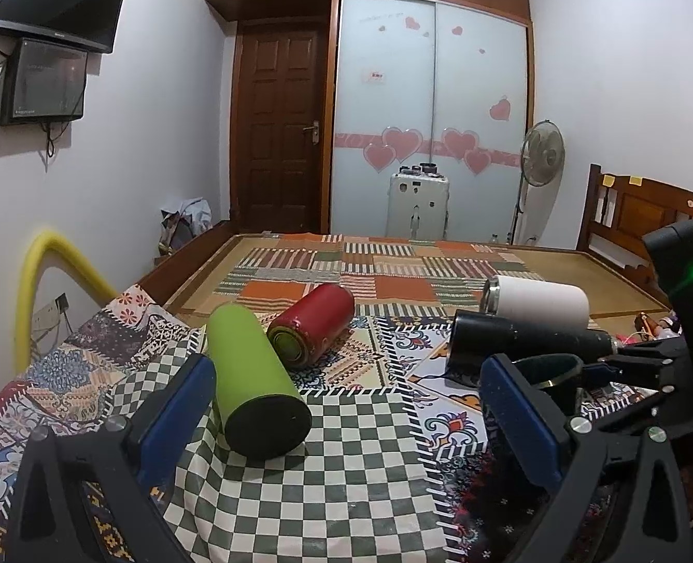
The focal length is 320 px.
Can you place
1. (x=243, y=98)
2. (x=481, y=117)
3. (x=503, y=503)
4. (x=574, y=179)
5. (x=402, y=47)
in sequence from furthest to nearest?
(x=243, y=98) → (x=481, y=117) → (x=402, y=47) → (x=574, y=179) → (x=503, y=503)

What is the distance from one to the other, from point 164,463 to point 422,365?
0.988 feet

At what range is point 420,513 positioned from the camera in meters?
0.169

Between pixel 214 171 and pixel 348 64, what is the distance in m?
1.476

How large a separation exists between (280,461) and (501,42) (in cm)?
270.2

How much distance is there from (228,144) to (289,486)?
2.937m

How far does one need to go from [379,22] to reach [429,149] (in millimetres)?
1026

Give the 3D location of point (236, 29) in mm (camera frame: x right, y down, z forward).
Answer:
(-1029, -2298, 2111)

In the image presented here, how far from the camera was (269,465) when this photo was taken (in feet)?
0.680

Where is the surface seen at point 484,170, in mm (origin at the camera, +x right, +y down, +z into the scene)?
(1022, -808, 2092)

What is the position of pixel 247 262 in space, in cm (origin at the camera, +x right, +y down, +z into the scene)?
(-35.5, -6.5, 110.7)

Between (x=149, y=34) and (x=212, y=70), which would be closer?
(x=149, y=34)

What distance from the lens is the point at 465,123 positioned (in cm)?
196.3

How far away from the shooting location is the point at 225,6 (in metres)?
1.739

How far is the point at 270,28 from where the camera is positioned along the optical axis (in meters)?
2.139

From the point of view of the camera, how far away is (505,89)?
1.835m

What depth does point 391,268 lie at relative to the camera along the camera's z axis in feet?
3.659

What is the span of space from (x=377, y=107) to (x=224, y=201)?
166.2cm

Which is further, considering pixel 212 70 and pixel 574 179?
pixel 212 70

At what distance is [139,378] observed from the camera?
30.5cm

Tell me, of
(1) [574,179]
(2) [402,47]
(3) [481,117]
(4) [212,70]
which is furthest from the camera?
(4) [212,70]

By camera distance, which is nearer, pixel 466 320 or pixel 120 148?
pixel 466 320

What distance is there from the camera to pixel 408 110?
195.2 centimetres
